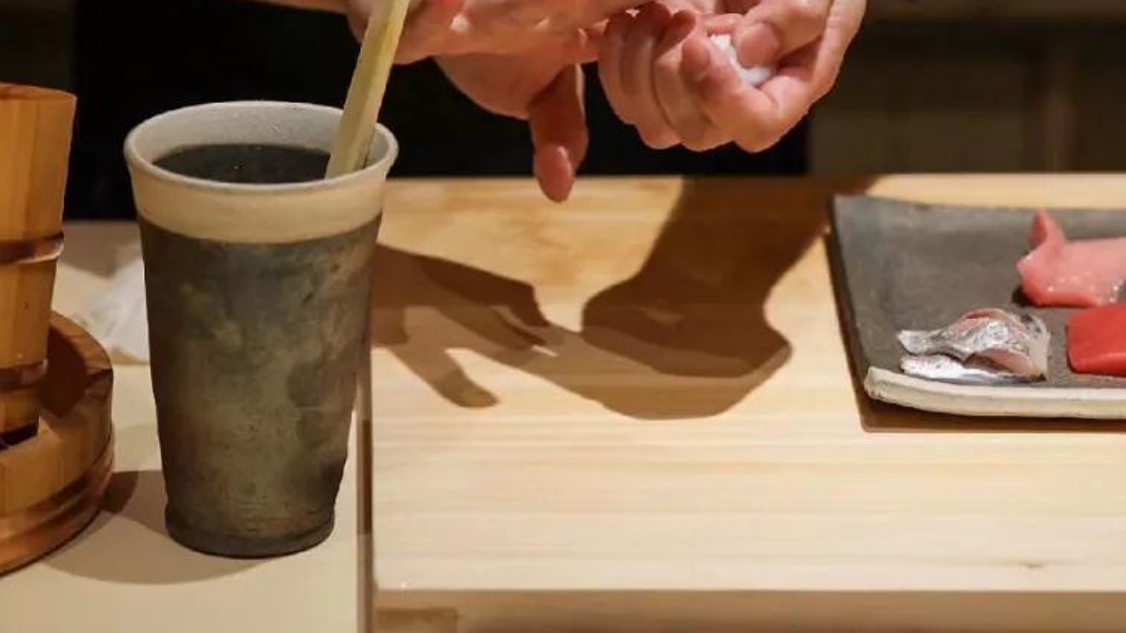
viewer distance to the wooden stirring paddle ... 1.161 metres
measured depth of the silver-skinned fish slice seen at column 986, row 343 ... 1.307 metres
distance from camera to the glazed ceramic tumbler ... 1.161 metres
camera range to the spot at pixel column 313, row 255 ... 1.163 metres
estimated 3D distance, the wooden stirring paddle seen at column 374, row 63 to the silver-skinned fish slice seen at column 986, row 343 ... 0.293 metres
